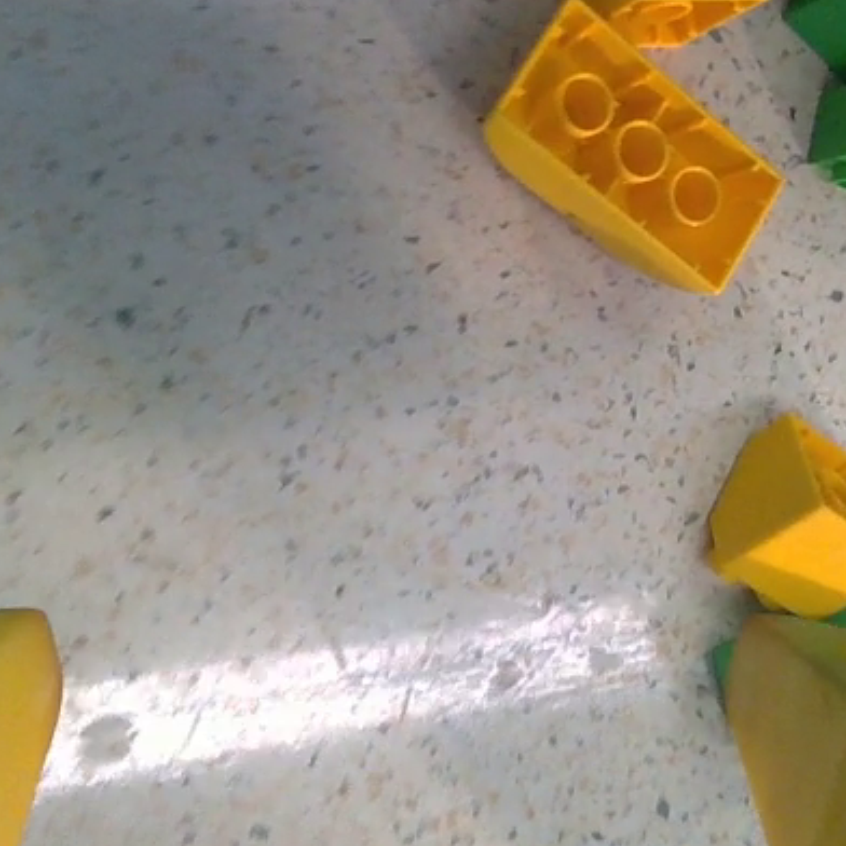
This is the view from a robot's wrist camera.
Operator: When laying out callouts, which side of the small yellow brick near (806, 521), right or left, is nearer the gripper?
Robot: left
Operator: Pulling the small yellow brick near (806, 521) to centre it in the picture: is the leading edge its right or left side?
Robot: left
